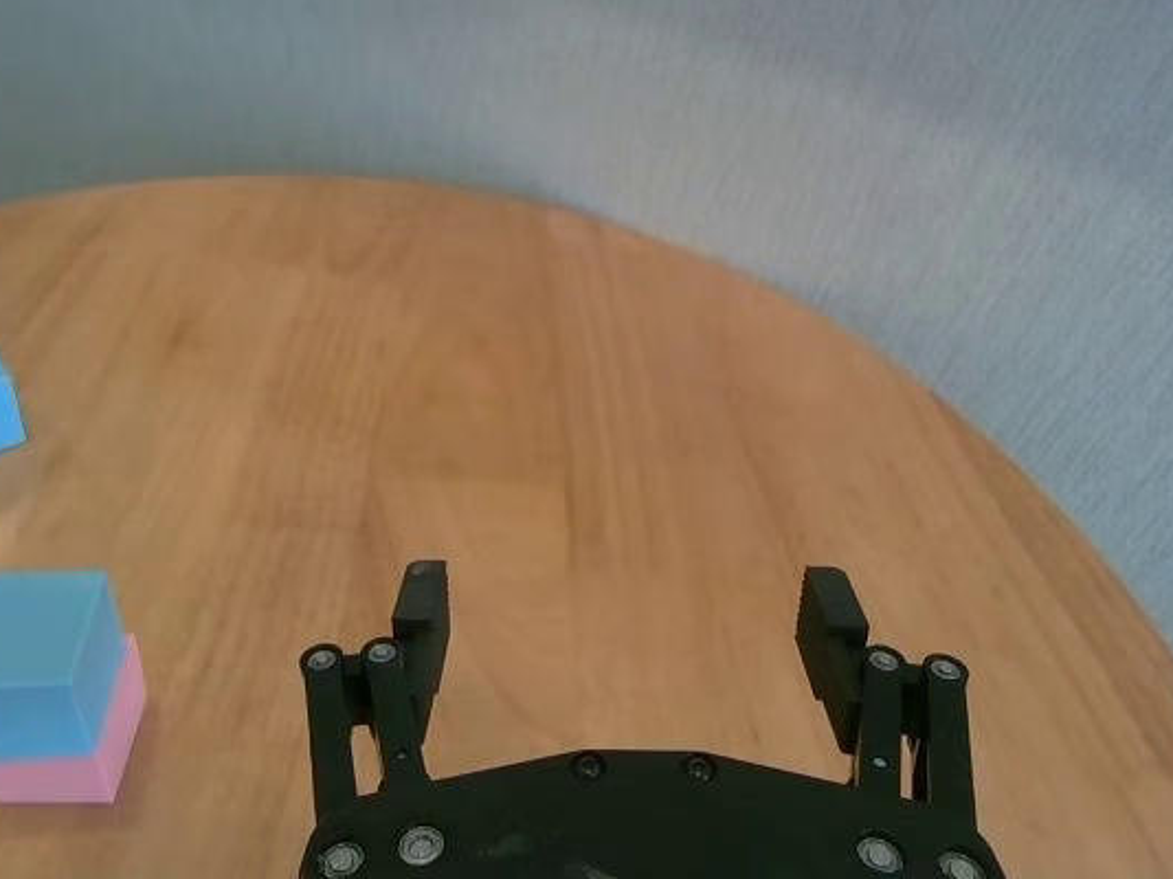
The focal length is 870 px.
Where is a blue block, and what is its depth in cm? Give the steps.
Location: (16, 682)
Opposite edges: (19, 572), (19, 759)
Size in pixels = 759 - 572 = 187 px
Physical size ≈ 4.1 cm
Depth = focal length * physical size / size in pixels = 870 * 4.1 / 187 = 19.1 cm
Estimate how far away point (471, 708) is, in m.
0.258
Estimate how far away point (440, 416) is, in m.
0.361
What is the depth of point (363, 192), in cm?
50.5
